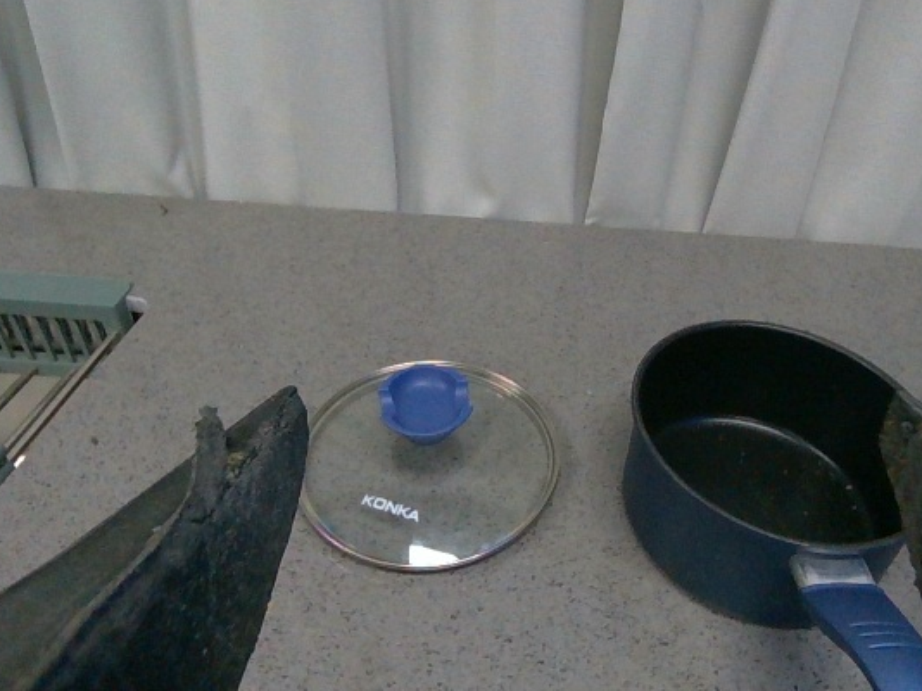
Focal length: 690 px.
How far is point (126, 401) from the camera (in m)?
0.476
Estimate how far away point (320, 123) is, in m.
0.668
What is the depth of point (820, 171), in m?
0.690
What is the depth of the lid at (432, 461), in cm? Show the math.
Real span ≈ 12.3 cm
Edges: (417, 570), (447, 362)
Span in pixels = √((447 - 417)² + (570 - 362)²) = 210 px
Distance from the camera = focal length × real span / span in pixels = 690 × 12.3 / 210 = 40.4 cm
